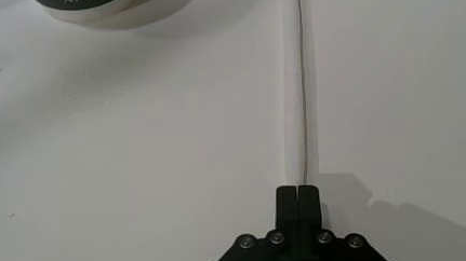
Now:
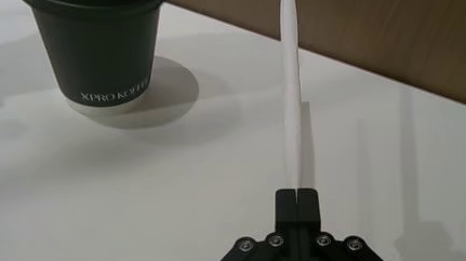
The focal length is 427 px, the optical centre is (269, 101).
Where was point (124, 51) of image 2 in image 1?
out of view
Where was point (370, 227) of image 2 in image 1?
[459, 83]
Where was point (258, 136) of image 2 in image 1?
[294, 3]
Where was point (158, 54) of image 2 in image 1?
out of view
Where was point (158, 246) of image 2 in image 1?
[210, 159]
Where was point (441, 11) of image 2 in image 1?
out of view
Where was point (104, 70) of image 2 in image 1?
out of view
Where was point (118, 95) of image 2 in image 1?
out of view
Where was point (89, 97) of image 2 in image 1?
out of view
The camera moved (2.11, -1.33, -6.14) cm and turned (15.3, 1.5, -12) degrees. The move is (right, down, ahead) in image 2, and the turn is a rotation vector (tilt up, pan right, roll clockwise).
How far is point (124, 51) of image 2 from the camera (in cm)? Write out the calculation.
Same point in image 1: out of view, so can't triangulate
Estimated depth ≈ 27.3 cm
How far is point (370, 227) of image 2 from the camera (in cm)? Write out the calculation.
Same point in image 1: (459, 83)
Lens distortion: small
With the camera's turn undone = (459, 83) rotated by (-15.3, -1.5, 12) degrees = (440, 238)
Shift in x = 440 - 370 = 70 px
Pixels from centre = 440 - 269 = 171 px
Depth = (focal length * move right - pixels from centre * move ahead) / shift = (427 * 2.11 - 171 * (-6.14)) / 70 = (900.97 - (-1049.94)) / 70 = 1950.91 / 70 = 27.9 cm
